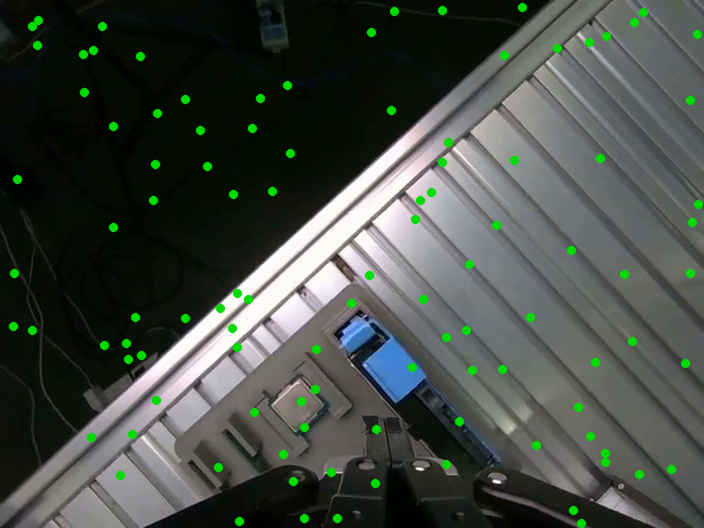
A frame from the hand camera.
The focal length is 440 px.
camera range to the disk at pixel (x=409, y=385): 22 centimeters.
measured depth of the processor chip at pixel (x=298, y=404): 35 centimeters.
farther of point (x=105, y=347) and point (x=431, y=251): Point (x=105, y=347).
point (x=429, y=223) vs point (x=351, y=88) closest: Point (x=429, y=223).
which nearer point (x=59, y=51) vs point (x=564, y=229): Point (x=564, y=229).
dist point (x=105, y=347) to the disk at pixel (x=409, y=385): 120 centimeters.
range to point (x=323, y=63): 122 centimeters.
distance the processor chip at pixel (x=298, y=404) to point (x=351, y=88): 107 centimeters.
